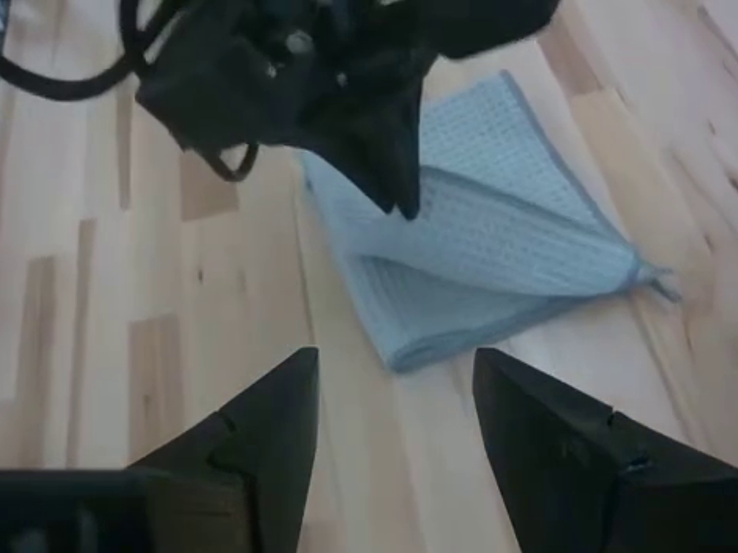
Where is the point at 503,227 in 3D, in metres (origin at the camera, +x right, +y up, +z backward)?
(0.073, 0.026, -0.280)

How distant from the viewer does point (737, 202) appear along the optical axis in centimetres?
34.3

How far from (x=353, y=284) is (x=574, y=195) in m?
0.17

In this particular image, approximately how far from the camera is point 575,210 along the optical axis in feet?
1.16

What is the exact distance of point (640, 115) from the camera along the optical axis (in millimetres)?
379

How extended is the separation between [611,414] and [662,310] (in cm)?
28.6

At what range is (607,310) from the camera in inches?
12.76

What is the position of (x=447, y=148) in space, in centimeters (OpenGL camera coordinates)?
(5.9, 9.7, -38.7)

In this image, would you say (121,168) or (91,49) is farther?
(91,49)

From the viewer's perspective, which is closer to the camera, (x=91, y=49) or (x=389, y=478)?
(x=389, y=478)

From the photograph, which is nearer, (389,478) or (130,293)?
(389,478)

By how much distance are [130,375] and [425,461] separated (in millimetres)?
207

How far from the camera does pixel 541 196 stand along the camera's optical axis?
0.36m

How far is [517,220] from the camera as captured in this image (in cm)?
28.2

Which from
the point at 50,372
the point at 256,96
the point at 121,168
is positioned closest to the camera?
the point at 256,96

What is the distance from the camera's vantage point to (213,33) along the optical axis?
148 millimetres

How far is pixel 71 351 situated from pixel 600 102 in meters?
0.43

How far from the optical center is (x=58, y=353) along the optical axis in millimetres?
356

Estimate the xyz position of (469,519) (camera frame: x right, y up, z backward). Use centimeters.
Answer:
(5.6, -13.6, -28.6)

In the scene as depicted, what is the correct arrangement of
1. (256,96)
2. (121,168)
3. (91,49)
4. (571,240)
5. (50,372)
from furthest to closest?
(91,49)
(121,168)
(50,372)
(571,240)
(256,96)

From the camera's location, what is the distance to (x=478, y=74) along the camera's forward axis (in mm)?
412

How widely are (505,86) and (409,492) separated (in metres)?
0.31

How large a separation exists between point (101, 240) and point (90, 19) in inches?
10.60
